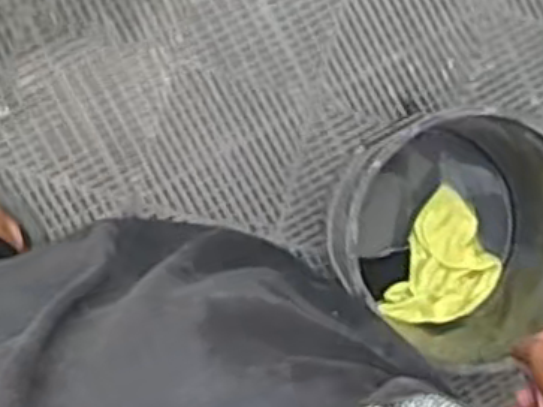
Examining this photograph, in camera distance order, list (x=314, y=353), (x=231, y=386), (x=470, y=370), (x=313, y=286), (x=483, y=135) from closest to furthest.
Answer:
(x=231, y=386), (x=314, y=353), (x=313, y=286), (x=470, y=370), (x=483, y=135)

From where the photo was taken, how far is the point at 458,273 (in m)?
1.445

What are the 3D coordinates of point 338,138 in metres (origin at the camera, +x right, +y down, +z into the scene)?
(0.094, -0.091, 1.468)

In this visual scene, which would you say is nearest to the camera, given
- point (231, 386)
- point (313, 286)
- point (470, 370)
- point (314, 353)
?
point (231, 386)

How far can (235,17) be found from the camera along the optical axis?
57.00 inches

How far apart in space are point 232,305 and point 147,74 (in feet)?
3.315

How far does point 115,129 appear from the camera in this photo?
4.707ft

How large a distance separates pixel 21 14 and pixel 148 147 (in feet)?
0.782

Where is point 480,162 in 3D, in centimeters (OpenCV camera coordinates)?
(29.1, -5.7, 145.1)

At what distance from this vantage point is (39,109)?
141.5 centimetres

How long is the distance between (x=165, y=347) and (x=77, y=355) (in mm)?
37

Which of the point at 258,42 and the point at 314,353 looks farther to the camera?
the point at 258,42

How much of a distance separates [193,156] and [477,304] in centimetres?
44.0

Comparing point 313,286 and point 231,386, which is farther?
point 313,286

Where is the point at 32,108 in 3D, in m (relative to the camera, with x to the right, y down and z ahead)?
(-0.313, -0.125, 1.414)

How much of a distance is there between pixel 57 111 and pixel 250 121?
256mm

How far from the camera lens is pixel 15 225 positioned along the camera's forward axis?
1.358 m

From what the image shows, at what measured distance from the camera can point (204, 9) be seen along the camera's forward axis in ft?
4.738

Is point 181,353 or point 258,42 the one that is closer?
point 181,353

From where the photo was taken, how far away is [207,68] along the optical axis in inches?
57.01

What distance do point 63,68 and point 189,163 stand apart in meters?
0.207

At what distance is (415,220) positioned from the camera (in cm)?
145.7

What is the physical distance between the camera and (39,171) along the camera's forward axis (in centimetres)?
141.8
